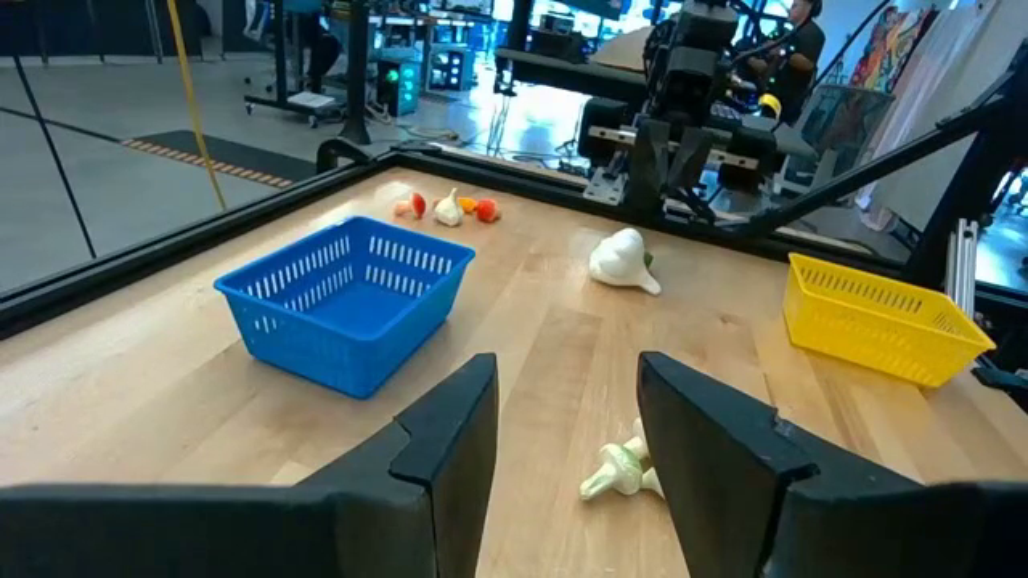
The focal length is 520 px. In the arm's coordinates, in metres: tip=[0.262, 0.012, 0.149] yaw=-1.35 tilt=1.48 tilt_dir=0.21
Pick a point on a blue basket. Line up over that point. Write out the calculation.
Blue basket: at (341, 302)
Going straight down, the gripper lands: below the picture
Gap right in the picture ≈ -0.129 m
Gap up in the picture ≈ 0.280 m
Picture right, in the arm's axes = (cos(yaw), sin(yaw)) = (cos(-1.35), sin(-1.35)) = (0.219, -0.976)
Picture up, in the arm's axes = (-sin(yaw), cos(yaw)) = (0.976, 0.219)
Move = gap right · picture right + gap up · picture up = -0.129 · (0.219, -0.976) + 0.280 · (0.976, 0.219) = (0.245, 0.187) m
Goal = tip + move = (0.262, 0.012) + (0.245, 0.187) = (0.507, 0.199) m
Distance to move = √(0.245² + 0.187²) = 0.308 m
Lined up before moving (within 0.02 m)? 0.308 ≥ 0.02, so no
